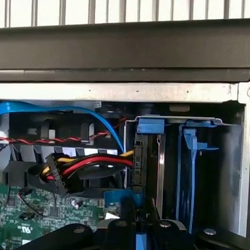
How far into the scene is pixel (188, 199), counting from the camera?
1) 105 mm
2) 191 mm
2
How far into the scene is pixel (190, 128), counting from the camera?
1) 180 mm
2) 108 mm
1
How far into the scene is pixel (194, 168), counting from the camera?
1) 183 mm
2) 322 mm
1
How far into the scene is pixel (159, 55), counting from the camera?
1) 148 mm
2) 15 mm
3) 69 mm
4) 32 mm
1
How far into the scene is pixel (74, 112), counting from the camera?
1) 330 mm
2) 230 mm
2
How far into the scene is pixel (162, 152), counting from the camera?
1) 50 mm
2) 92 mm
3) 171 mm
3
